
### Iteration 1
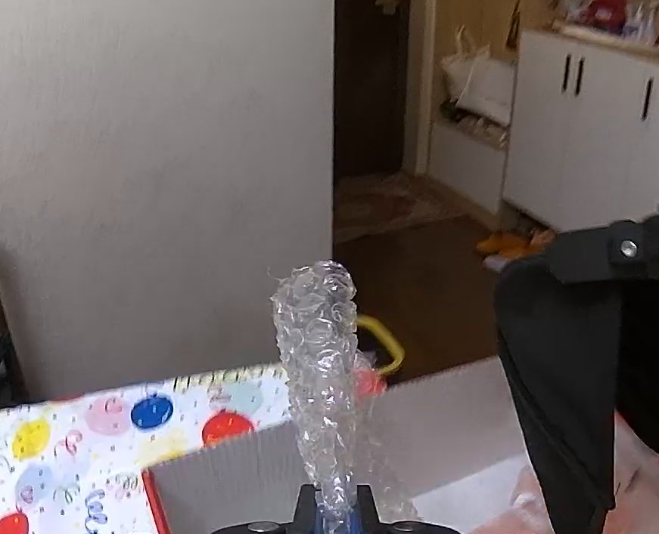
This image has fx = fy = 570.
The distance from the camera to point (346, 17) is 255.6 centimeters.
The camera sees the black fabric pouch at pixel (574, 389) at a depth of 18.1 centimeters.
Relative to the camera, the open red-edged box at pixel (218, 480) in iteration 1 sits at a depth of 28.1 centimeters.

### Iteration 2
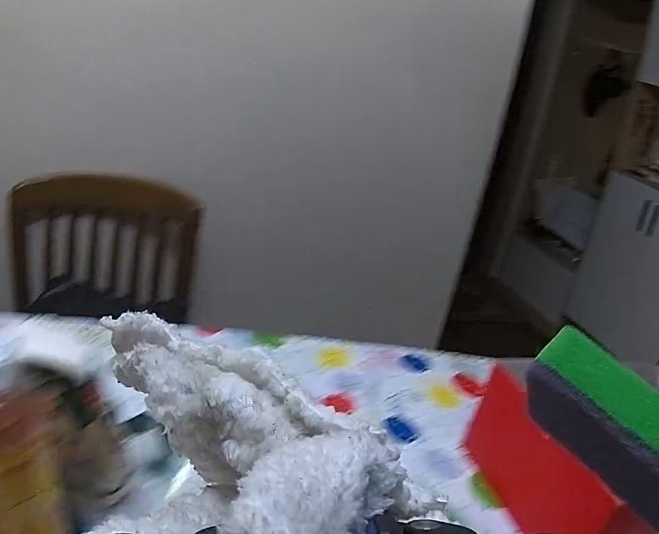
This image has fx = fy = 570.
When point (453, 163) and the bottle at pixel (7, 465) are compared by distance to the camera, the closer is the bottle at pixel (7, 465).
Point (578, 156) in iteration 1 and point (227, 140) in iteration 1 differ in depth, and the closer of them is point (227, 140) in iteration 1.
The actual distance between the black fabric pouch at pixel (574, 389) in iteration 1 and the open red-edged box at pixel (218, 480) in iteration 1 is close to 19.0 centimeters.
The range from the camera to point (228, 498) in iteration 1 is 28.9 centimeters.
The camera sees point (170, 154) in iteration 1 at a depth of 103.9 centimeters.
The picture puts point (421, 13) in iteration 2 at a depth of 119.8 centimeters.
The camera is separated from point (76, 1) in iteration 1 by 83.8 centimeters.
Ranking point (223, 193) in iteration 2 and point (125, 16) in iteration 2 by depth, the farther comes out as point (223, 193) in iteration 2.
